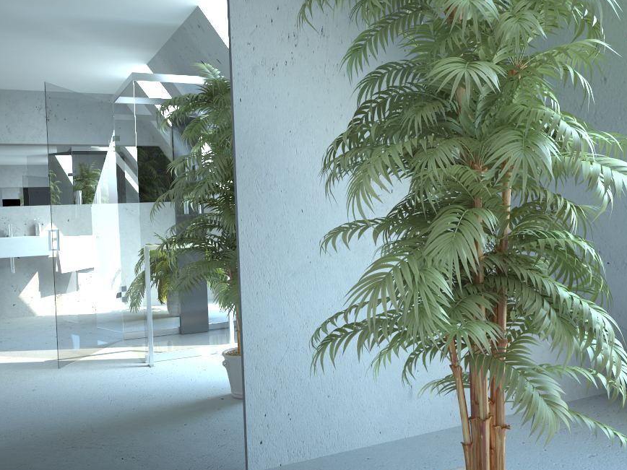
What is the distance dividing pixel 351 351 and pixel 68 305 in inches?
47.4

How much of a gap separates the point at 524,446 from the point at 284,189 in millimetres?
1549

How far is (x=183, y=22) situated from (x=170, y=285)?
1.04 metres

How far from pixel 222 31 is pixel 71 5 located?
573 mm

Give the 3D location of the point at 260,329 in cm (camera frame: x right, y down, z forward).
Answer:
(-22, 39, 268)

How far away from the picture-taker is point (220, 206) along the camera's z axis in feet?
8.57

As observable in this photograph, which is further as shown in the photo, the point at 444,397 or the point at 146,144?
the point at 444,397

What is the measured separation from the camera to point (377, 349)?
9.58 ft

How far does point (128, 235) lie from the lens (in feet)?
8.07

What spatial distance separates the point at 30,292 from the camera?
7.61 ft

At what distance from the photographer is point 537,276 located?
1665 millimetres

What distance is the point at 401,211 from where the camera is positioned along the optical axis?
203 centimetres

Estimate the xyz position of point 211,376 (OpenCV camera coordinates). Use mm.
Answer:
(-414, 574, 2611)

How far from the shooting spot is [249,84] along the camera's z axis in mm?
2634

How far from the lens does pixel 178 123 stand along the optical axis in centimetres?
253

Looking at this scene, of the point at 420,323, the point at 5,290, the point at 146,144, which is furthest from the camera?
the point at 146,144

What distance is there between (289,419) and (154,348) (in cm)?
66

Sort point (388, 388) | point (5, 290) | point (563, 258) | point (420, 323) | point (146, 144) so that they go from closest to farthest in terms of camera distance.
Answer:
point (420, 323) → point (563, 258) → point (5, 290) → point (146, 144) → point (388, 388)

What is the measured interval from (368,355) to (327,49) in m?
1.37

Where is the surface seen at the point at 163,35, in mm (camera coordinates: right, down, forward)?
(-585, -781, 2498)

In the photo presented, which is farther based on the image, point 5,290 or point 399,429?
point 399,429

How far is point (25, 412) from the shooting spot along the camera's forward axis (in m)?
2.32
